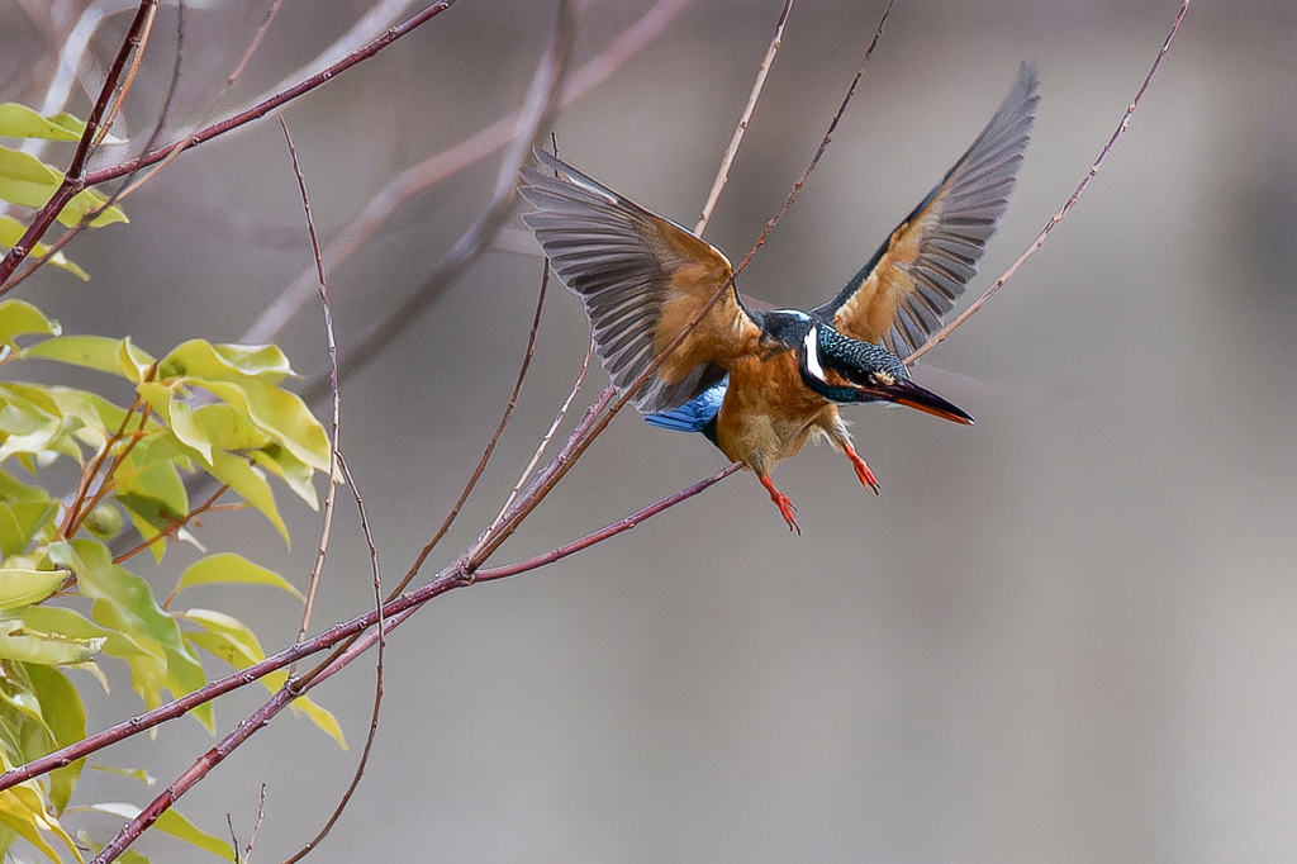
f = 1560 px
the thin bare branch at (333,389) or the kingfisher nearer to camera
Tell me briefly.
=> The thin bare branch, by the look of it.
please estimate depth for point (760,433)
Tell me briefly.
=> I'd estimate 55.9 cm.
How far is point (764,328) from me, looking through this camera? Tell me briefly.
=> About 55.0 cm from the camera.
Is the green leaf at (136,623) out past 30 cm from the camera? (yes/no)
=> yes
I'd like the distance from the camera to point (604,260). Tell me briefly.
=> That's 52.5 cm.
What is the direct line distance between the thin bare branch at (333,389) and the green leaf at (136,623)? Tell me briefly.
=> My estimate is 9.7 cm.
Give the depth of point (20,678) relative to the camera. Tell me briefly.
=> That's 48.8 cm.
